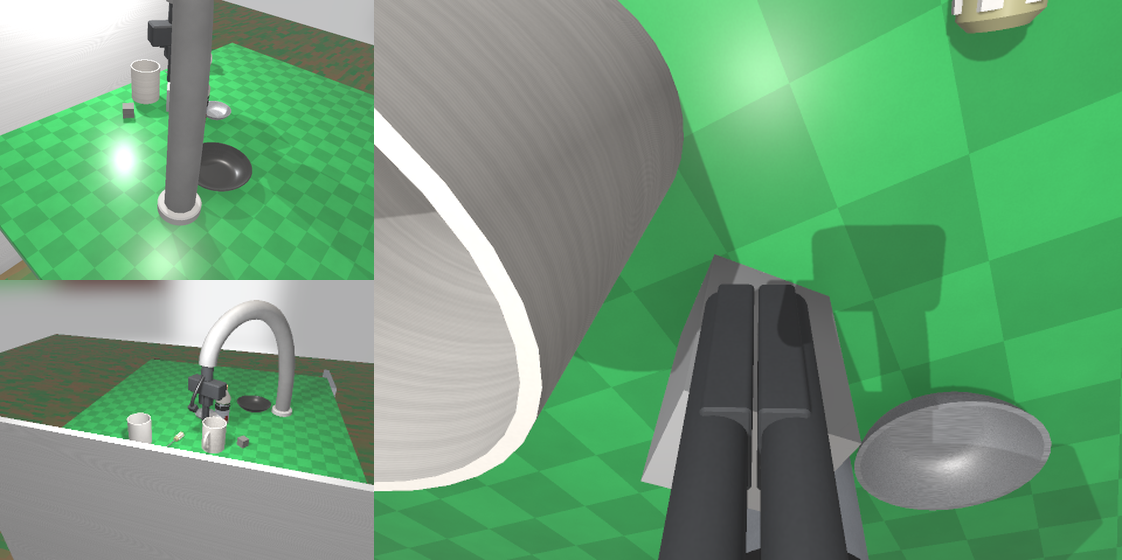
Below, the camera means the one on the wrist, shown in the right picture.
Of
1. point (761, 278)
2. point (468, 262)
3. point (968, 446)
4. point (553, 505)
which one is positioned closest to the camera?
point (468, 262)

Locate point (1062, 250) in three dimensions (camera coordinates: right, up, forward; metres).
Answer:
(0.124, 0.012, 0.157)

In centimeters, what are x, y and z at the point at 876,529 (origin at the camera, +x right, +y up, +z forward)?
(9.2, -17.9, 28.6)

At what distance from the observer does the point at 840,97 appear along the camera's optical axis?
13.0 centimetres

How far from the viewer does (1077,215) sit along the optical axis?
0.488 feet

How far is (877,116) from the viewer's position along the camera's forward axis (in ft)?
0.436

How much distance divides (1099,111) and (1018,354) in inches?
4.30

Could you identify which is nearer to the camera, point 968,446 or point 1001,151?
point 1001,151

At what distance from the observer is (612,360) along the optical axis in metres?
0.202

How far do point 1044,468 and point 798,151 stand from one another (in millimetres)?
244

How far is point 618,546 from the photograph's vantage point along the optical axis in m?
0.319

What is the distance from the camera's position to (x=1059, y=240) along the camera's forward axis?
0.155 m

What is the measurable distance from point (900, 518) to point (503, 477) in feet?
0.897

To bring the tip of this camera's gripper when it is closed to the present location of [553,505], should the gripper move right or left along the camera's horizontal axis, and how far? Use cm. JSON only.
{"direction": "left", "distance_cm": 14.2}

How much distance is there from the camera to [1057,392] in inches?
7.92

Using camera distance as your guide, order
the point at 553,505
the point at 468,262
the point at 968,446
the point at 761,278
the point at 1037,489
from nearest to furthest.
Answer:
the point at 468,262 → the point at 761,278 → the point at 968,446 → the point at 1037,489 → the point at 553,505

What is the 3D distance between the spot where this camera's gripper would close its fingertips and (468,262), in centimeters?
9.4

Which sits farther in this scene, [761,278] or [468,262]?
[761,278]

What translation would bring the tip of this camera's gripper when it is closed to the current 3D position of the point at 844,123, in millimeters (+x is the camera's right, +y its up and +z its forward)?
(31, 64, 33)

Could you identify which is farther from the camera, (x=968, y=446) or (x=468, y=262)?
(x=968, y=446)

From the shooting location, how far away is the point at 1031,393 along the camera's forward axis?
20.2cm

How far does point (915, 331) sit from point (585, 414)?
184mm

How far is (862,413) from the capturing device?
0.710 feet

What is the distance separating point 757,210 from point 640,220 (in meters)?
0.066

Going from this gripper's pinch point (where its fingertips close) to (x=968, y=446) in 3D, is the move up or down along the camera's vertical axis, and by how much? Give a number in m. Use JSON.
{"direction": "down", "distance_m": 0.082}

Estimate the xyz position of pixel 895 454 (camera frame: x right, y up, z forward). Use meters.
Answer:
(0.084, -0.100, 0.227)

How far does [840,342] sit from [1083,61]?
0.132m
